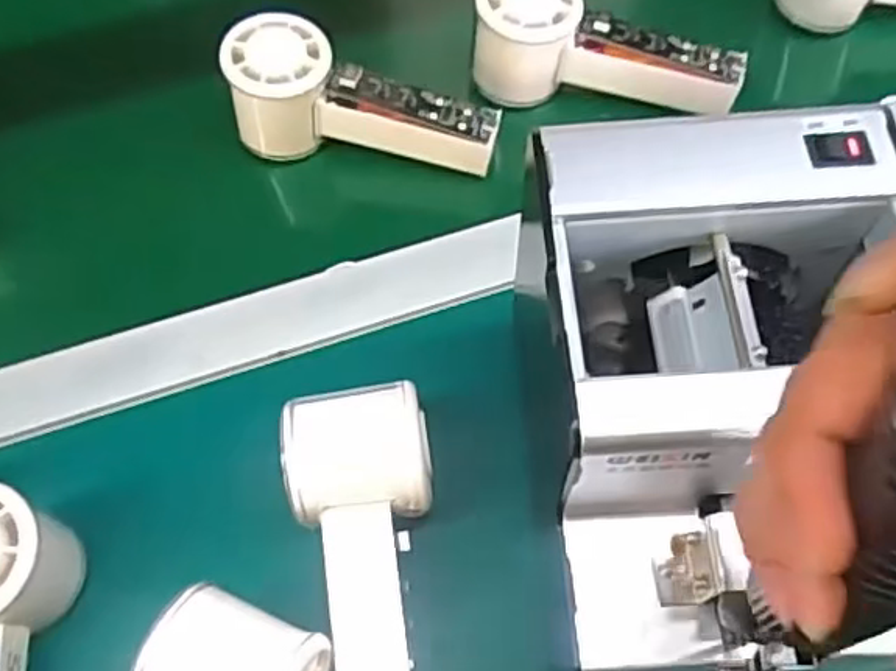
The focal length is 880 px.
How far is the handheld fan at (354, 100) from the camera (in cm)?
48.0
